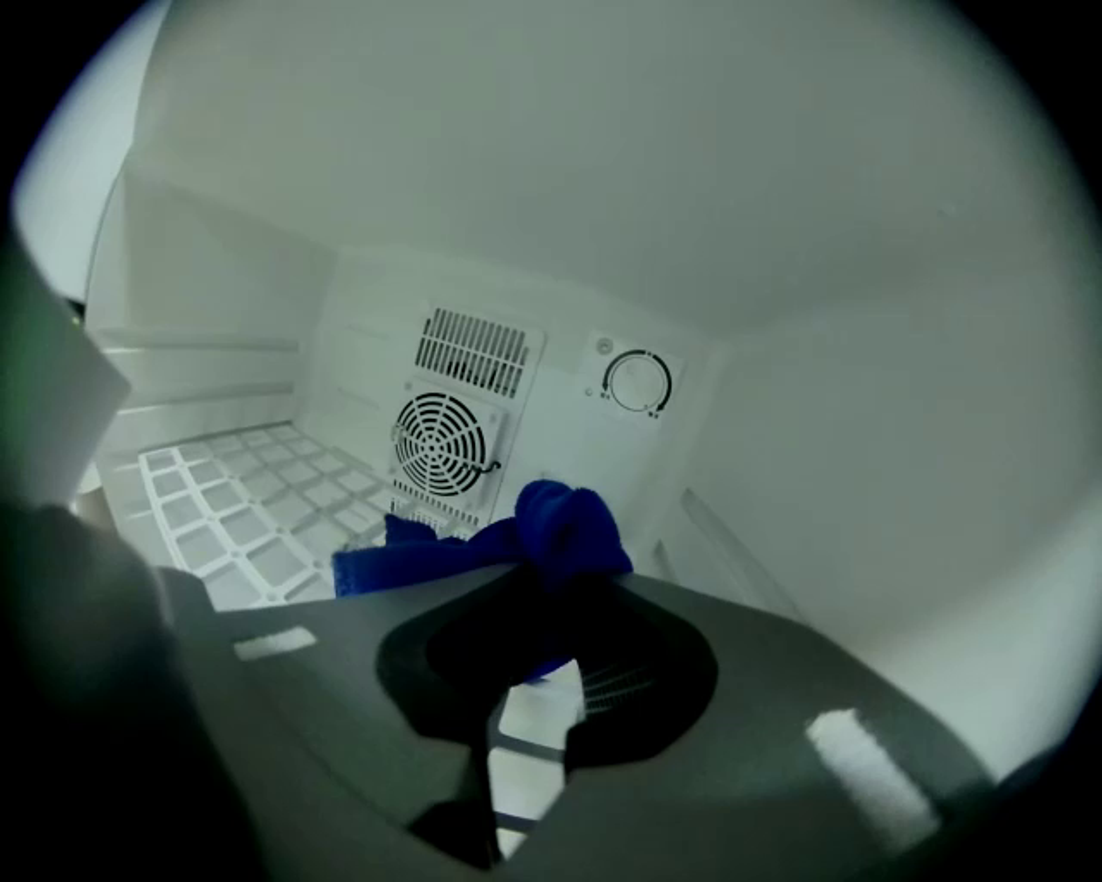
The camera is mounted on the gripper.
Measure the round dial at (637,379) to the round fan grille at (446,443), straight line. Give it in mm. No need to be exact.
142 millimeters or so.
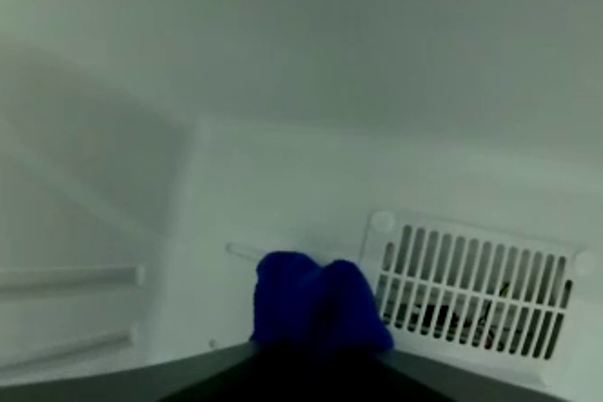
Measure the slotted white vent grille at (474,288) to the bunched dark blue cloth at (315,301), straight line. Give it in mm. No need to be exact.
69 millimeters or so.
